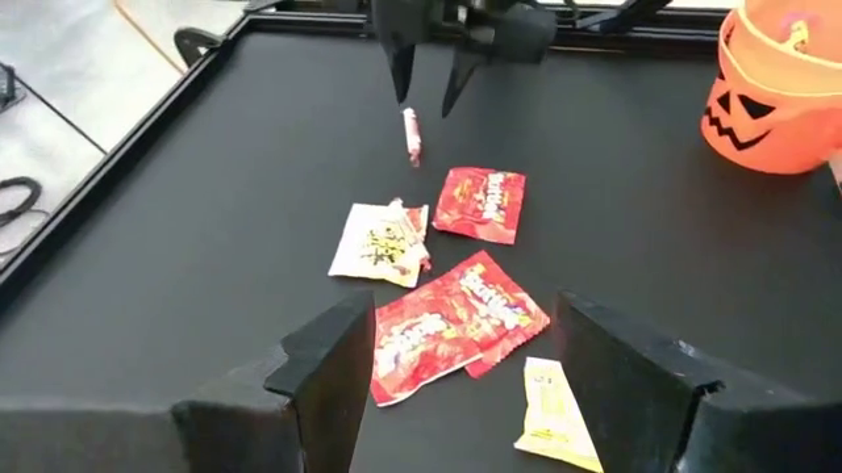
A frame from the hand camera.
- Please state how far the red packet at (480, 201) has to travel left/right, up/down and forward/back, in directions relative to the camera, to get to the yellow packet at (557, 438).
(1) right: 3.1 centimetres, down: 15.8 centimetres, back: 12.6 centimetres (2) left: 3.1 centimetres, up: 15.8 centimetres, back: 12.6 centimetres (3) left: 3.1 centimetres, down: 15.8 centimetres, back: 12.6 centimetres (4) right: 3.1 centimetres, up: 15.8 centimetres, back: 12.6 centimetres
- 1
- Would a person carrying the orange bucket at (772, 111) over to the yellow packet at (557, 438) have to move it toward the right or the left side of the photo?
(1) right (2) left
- 2
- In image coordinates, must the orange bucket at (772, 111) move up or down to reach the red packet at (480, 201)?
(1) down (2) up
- 1
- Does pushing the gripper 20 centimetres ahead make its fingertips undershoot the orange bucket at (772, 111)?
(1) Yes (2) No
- 1
